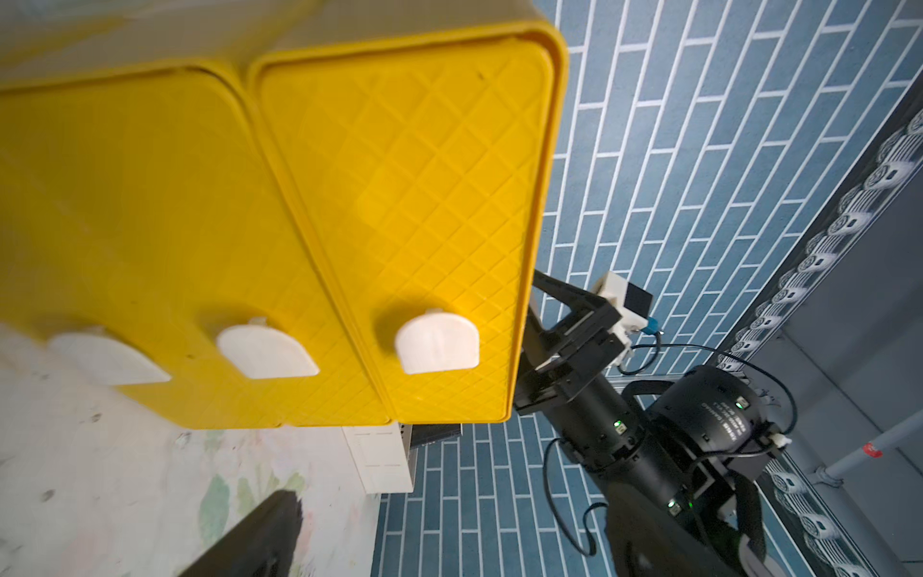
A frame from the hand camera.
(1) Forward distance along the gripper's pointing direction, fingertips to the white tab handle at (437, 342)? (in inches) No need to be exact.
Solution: 2
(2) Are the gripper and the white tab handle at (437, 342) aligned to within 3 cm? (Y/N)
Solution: Y
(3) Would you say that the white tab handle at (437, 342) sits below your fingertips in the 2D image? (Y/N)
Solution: N
